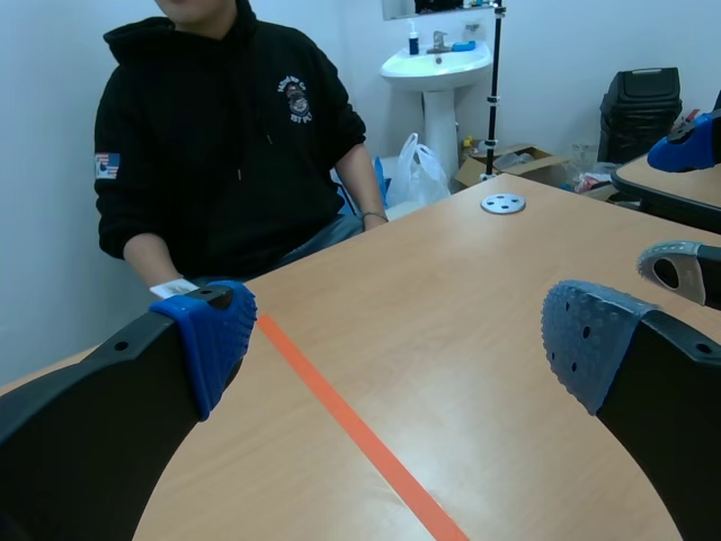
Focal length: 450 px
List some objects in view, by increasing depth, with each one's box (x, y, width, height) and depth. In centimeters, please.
1. orange tape strip: [258, 316, 211, 225]; 34.2 cm
2. silver metal disc: [481, 193, 45, 21]; 79.1 cm
3. black pole: [487, 0, 19, 177]; 161.2 cm
4. black trash bin: [598, 68, 85, 95]; 202.3 cm
5. cardboard box: [456, 145, 113, 44]; 206.1 cm
6. white pedestal sink: [381, 43, 111, 136]; 209.0 cm
7. white plastic bag: [388, 133, 63, 74]; 216.4 cm
8. soap bottle: [409, 20, 11, 35]; 228.8 cm
9. metal faucet: [428, 30, 24, 24]; 233.0 cm

